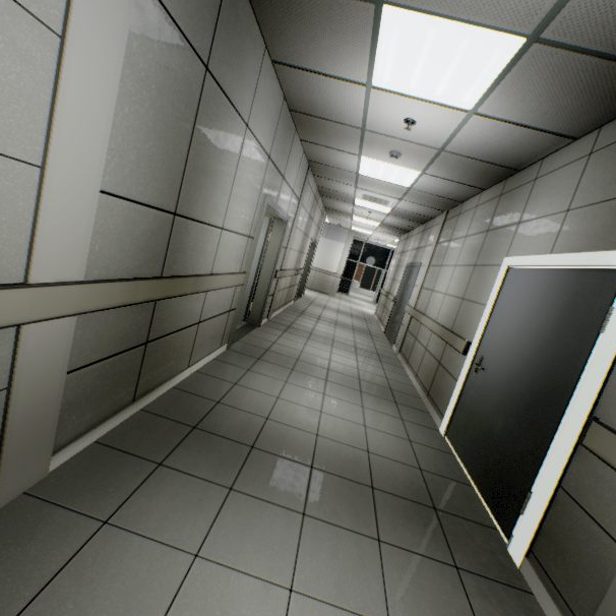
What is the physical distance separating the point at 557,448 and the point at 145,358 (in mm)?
3010

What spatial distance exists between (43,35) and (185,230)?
145cm

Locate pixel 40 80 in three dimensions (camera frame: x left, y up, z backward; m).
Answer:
(1.00, 0.85, -1.22)

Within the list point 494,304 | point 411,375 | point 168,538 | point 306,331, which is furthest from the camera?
point 306,331

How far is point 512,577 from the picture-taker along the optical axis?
81.4 inches

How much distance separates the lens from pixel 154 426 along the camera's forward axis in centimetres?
253

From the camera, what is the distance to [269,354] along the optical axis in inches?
195

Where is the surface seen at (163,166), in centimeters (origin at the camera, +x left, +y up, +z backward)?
(92, 90, -208)

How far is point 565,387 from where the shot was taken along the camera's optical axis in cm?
223

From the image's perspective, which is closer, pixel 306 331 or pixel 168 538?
pixel 168 538

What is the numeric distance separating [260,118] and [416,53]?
1.60 metres

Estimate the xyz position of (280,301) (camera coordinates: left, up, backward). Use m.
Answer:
(0.68, 0.16, -7.99)

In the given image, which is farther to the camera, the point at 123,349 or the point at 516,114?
the point at 516,114

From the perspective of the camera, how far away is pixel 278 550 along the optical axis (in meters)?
1.80

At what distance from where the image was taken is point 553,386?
2.35m

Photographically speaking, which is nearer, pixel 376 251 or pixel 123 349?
pixel 123 349

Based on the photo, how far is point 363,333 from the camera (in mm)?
8759

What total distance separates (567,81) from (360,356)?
487 cm

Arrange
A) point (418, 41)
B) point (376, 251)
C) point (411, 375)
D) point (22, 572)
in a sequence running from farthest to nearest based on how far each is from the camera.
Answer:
point (376, 251), point (411, 375), point (418, 41), point (22, 572)

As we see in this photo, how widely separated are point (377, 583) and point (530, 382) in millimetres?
1880

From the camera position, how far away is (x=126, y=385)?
7.96ft

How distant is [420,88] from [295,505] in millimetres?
3536

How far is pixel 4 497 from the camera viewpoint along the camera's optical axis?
1.61 metres
